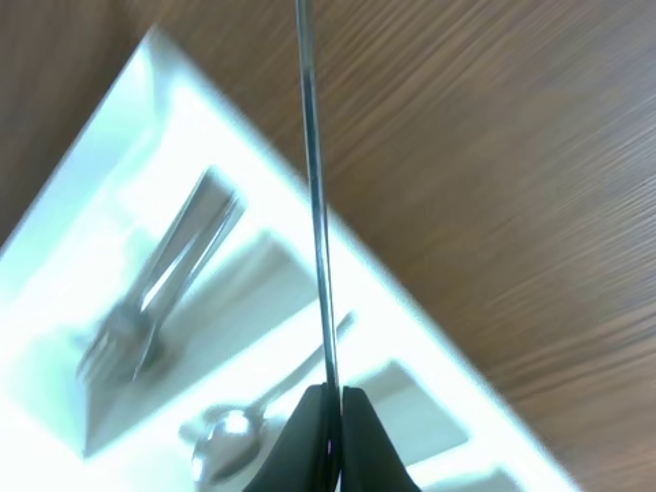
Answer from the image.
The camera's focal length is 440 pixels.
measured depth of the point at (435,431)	22.6 cm
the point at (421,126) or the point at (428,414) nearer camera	The point at (421,126)
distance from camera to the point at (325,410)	8.0 cm
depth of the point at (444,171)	20.0 cm
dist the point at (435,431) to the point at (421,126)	15.1 cm
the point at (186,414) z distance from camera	32.2 cm
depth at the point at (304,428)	7.2 cm
